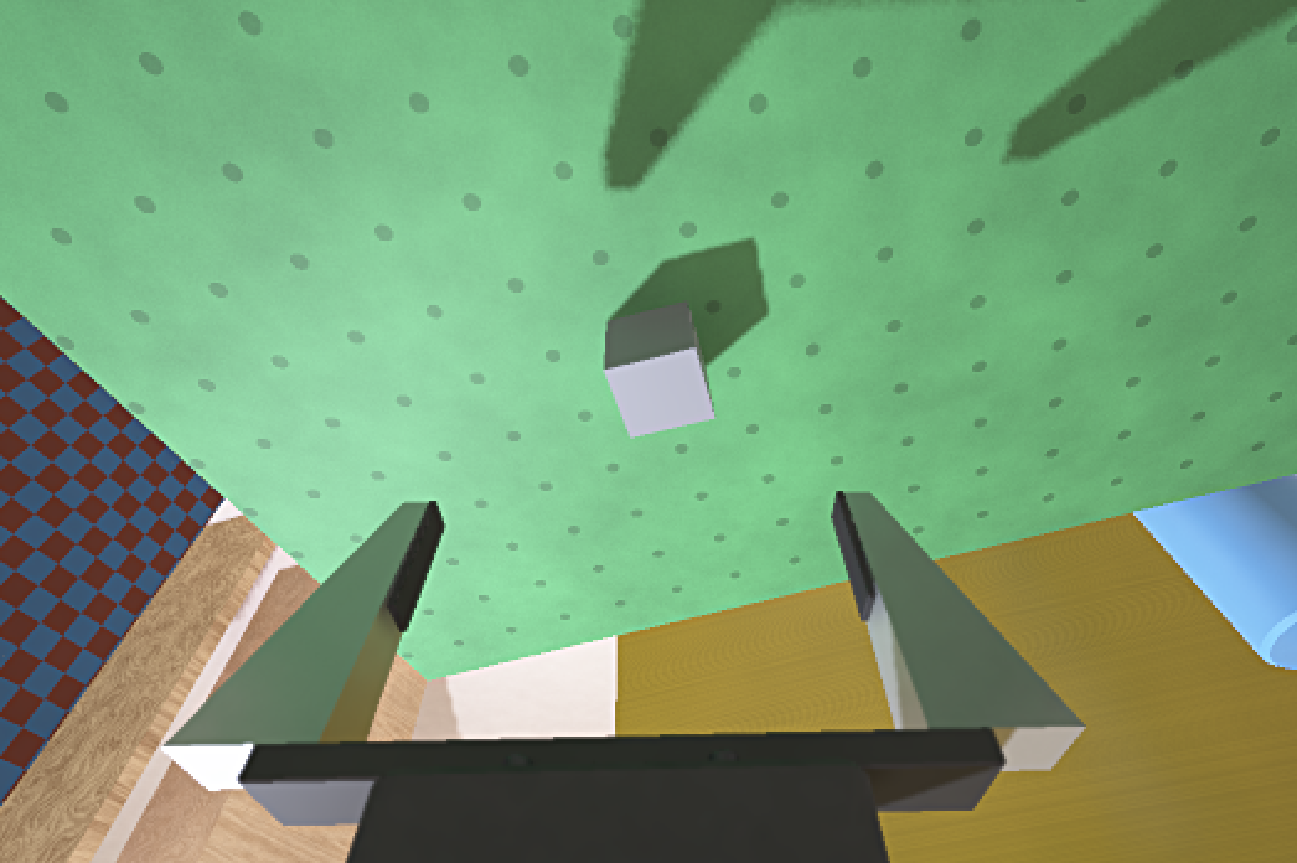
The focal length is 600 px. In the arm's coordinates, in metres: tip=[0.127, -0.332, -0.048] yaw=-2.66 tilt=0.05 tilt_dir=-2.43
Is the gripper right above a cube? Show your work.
Cube: at (658, 370)
Going straight down, the gripper lands at: (635, 391)
Offset right in the picture ~ 0.008 m
Offset up in the picture ~ 0.008 m
Picture right, in the arm's axes = (cos(yaw), sin(yaw)) = (cos(-2.66), sin(-2.66)) = (-0.886, -0.463)
Picture up, in the arm's axes = (-sin(yaw), cos(yaw)) = (0.463, -0.886)
Move = offset right * picture right + offset up * picture up = 0.008 * (-0.886, -0.463) + 0.008 * (0.463, -0.886) = (-0.003, -0.011) m
New position = tip + move = (0.127, -0.332) + (-0.003, -0.011) = (0.124, -0.343) m
Length of the move = sqrt((-0.003)**2 + (-0.011)**2) = 0.011 m
Lined up (within 0.02 m)? 0.011 < 0.02, so yes
